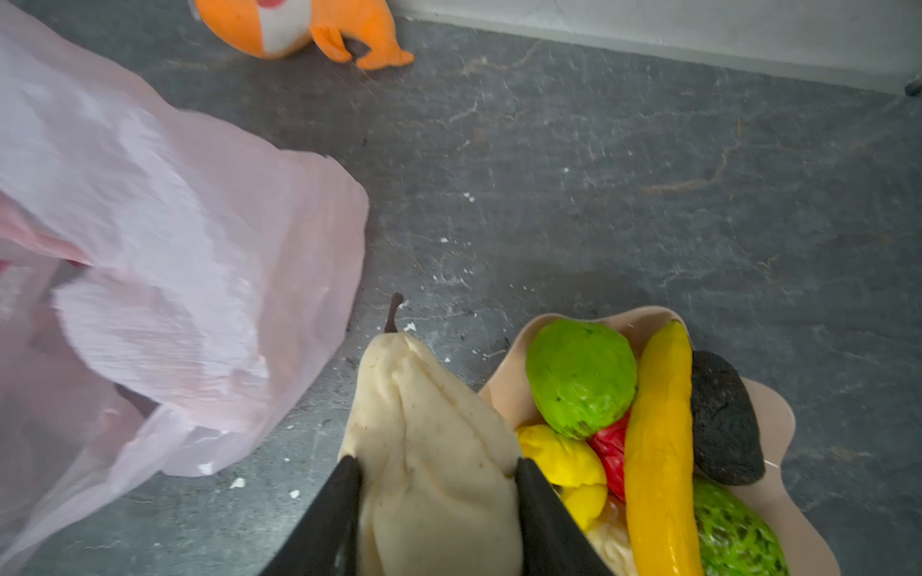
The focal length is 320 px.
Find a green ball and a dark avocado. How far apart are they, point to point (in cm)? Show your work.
Green ball: at (579, 379), depth: about 20.1 cm
Dark avocado: at (723, 424), depth: about 20.9 cm
Gap across the image: about 10.1 cm
Depth gap = 20.9 - 20.1 = 0.8 cm
Distance = sqrt(gap across the image^2 + depth gap^2) = sqrt(10.1^2 + 0.8^2) = 10.1 cm
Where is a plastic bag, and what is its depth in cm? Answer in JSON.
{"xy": [150, 248], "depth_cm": 13.3}
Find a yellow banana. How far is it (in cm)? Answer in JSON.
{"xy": [658, 448], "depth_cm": 19.4}
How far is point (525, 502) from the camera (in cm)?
8.0
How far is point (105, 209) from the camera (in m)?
0.123
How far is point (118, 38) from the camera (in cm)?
39.9
